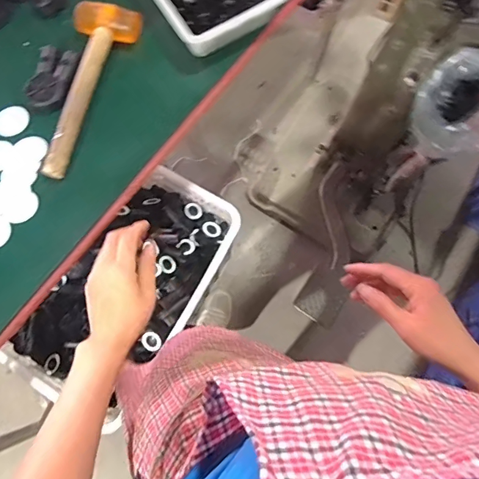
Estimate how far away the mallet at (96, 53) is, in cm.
64.2
